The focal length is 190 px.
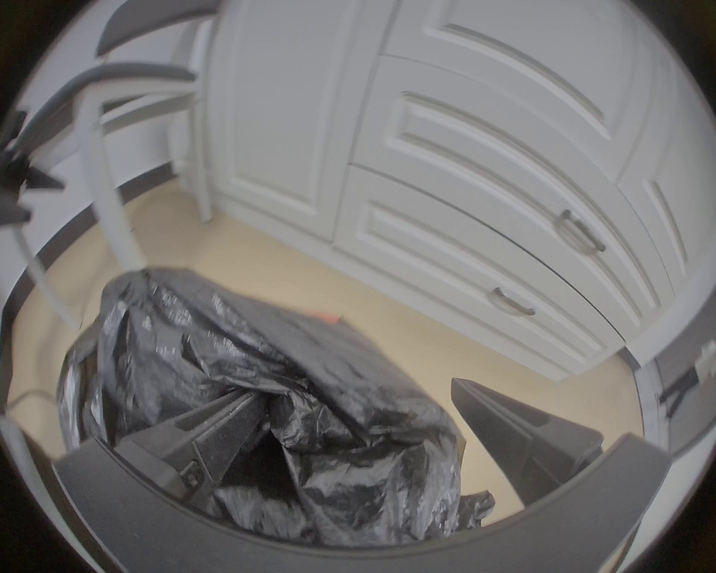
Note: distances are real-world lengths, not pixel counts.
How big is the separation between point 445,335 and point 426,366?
0.106 m

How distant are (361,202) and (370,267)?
15.0 cm

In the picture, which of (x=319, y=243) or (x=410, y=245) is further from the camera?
(x=319, y=243)

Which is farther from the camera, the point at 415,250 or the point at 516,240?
the point at 415,250

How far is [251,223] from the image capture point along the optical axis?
52.5cm

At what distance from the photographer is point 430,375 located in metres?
0.364

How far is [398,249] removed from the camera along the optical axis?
37.5cm

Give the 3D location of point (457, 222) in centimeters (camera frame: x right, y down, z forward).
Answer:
(16.5, -10.7, 29.1)

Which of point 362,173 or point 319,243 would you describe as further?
point 319,243

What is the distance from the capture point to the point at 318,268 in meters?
0.486

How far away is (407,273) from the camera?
400 mm

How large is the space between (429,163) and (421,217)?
9.1 cm

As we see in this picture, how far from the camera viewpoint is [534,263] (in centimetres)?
26.3

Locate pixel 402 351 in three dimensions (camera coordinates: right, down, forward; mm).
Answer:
(95, 136, 389)

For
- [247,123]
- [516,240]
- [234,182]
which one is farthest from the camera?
[234,182]

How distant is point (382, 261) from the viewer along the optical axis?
0.409m

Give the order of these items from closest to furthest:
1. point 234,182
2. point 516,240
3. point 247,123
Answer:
point 516,240 < point 247,123 < point 234,182

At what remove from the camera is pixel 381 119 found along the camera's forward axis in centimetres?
23.4

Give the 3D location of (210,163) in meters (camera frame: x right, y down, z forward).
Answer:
(-0.440, -0.368, 0.423)

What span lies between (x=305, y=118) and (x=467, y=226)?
1.122 ft

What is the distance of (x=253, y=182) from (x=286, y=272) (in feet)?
0.819

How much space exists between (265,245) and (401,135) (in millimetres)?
426

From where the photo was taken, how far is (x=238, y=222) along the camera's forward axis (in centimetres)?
53.4
